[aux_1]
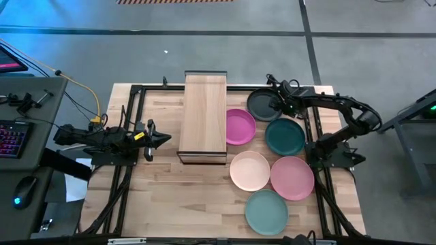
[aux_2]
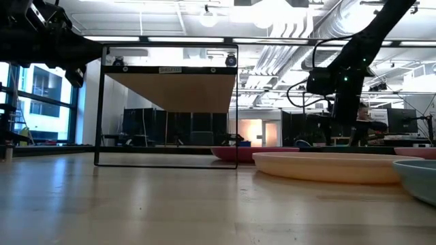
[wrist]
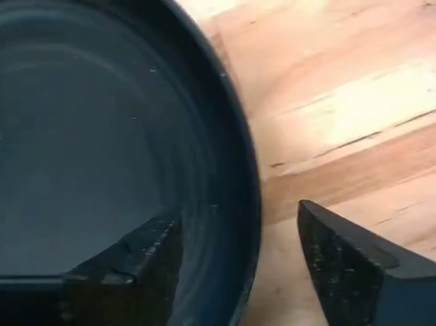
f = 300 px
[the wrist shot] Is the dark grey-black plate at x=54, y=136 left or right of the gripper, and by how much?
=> Left 84 millimeters
